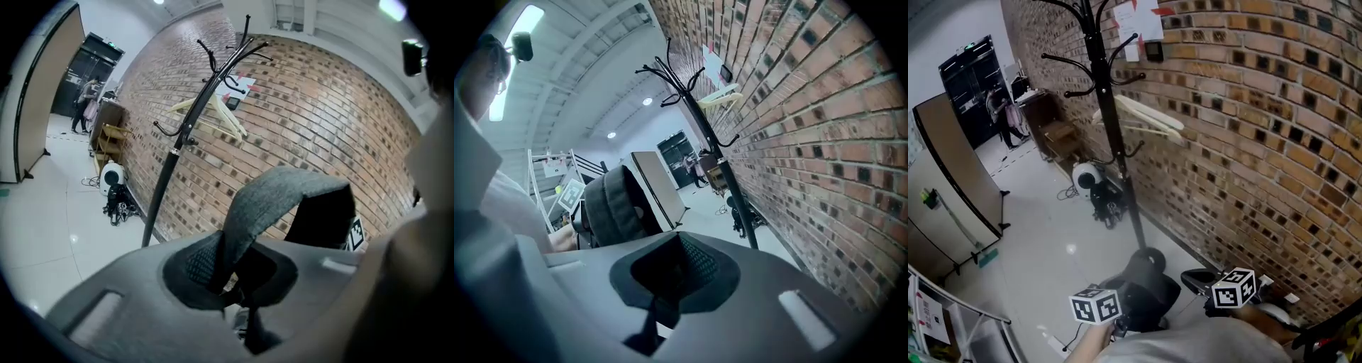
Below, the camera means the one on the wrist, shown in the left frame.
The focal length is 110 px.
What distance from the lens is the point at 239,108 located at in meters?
0.648

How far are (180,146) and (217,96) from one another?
0.285 m

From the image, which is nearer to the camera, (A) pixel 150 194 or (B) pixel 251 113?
(B) pixel 251 113

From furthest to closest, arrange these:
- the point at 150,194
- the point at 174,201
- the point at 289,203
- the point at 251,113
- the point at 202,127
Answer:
the point at 150,194
the point at 174,201
the point at 202,127
the point at 251,113
the point at 289,203

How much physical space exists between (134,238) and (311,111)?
5.902ft

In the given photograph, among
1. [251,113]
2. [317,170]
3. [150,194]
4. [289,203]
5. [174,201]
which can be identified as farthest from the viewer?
[150,194]

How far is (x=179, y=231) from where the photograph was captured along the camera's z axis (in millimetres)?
826

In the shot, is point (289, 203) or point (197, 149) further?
point (197, 149)

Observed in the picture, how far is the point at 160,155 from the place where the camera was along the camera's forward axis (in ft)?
2.959

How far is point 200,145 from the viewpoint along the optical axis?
750 millimetres

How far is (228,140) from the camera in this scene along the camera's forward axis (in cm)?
67.7

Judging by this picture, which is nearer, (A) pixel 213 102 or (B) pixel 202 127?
(A) pixel 213 102

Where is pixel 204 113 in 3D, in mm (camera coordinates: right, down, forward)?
(-180, -518, 743)

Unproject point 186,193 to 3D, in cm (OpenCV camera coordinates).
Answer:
(-31.7, 10.0, 79.4)

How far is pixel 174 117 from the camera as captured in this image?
0.852 m

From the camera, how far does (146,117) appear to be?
102.8cm

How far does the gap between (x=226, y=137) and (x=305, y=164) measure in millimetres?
513

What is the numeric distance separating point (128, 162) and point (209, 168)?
129.9 centimetres

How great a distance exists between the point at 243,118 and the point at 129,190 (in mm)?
1585

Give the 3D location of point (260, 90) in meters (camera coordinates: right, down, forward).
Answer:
(0.232, -0.626, 0.595)

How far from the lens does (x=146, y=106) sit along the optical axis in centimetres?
105.8

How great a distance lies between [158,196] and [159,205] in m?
0.059

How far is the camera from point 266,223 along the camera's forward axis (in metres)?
0.069
